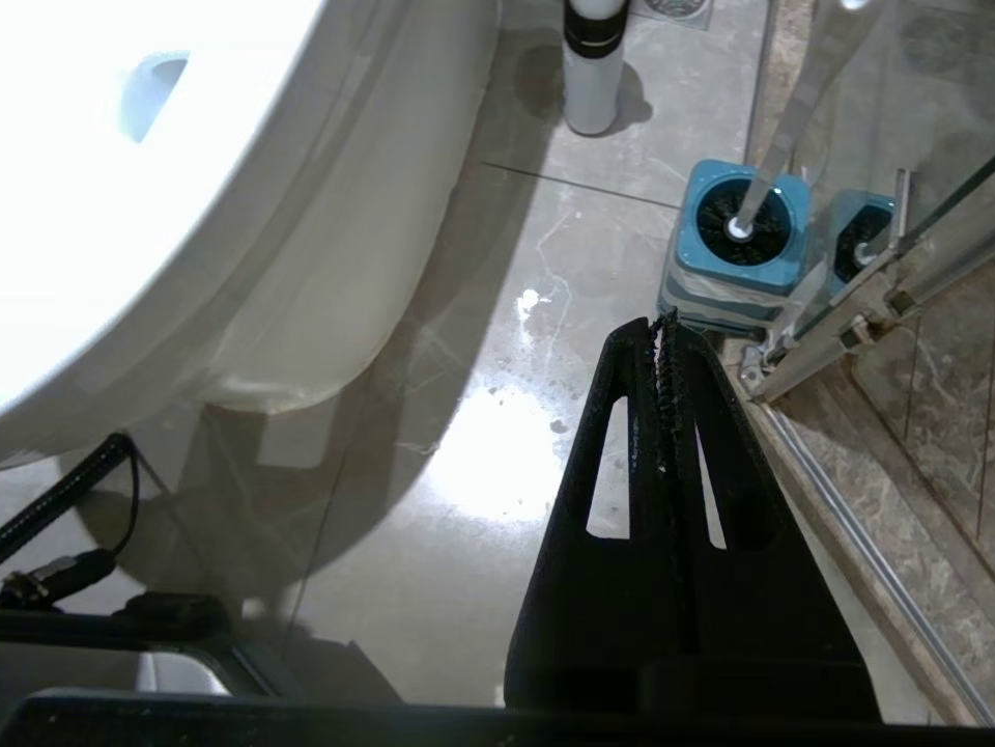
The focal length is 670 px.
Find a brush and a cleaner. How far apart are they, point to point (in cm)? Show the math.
Brush: pixel (750, 212), depth ≈ 50.3 cm
Cleaner: pixel (593, 62), depth ≈ 60.7 cm
Offset across the image ≈ 19.8 cm
Depth offset = 60.7 - 50.3 = 10.4 cm
Distance = √(offset across the image² + depth offset²) = √(19.8² + 10.4²) = 22.4 cm
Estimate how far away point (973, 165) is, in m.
0.296
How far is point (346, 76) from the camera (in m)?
0.351
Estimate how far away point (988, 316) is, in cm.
65.1
